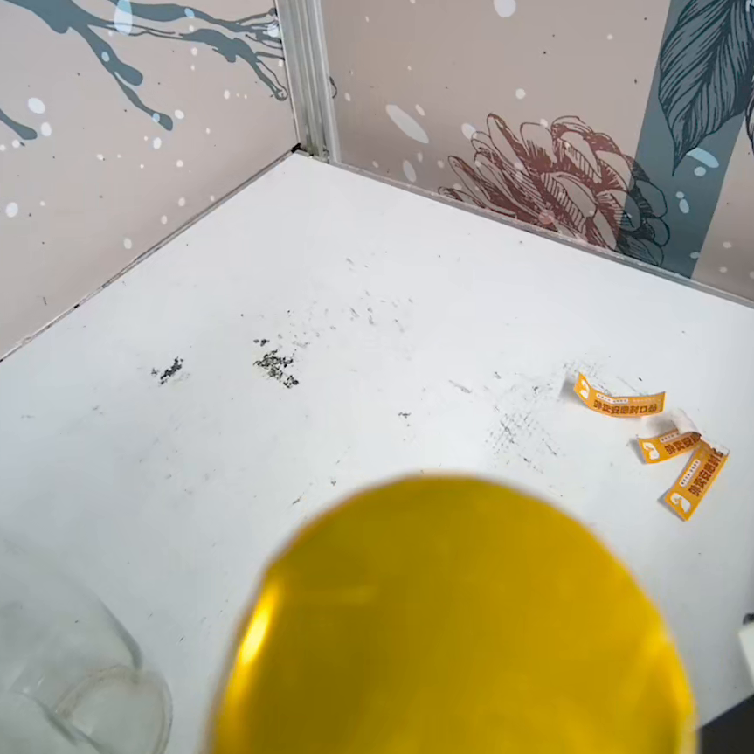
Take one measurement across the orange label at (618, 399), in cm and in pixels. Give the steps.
Physical size ~ 6.8 cm
Edge pixels: (574, 390), (662, 409)
Apparent size = sqrt((662 - 574)**2 + (409 - 390)**2) = 90 px
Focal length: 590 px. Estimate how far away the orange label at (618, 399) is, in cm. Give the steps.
Depth = focal length * physical size / apparent size = 590 * 6.8 / 90 = 44.6 cm
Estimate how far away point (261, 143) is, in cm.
75.9
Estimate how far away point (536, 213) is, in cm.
70.9
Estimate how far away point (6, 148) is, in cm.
51.2
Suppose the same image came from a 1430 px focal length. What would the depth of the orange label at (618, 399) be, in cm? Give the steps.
Depth = focal length * physical size / apparent size = 1430 * 6.8 / 90 = 108.0 cm
